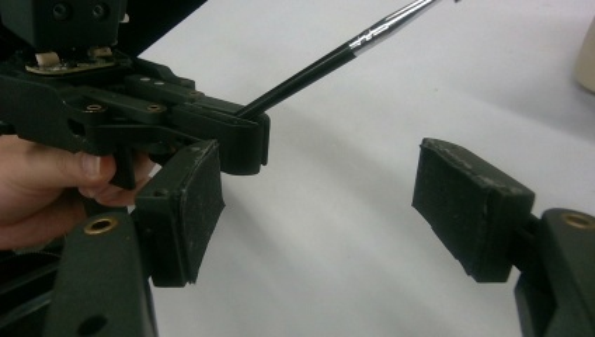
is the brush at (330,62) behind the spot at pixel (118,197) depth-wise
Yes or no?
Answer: no
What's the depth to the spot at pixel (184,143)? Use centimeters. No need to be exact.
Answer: approximately 13 cm
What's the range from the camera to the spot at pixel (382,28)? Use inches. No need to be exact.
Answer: approximately 4 in
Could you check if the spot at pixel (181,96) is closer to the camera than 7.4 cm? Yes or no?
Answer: no
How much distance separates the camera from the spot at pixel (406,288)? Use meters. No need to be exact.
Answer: approximately 0.16 m
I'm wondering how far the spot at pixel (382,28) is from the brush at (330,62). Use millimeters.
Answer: approximately 19 mm
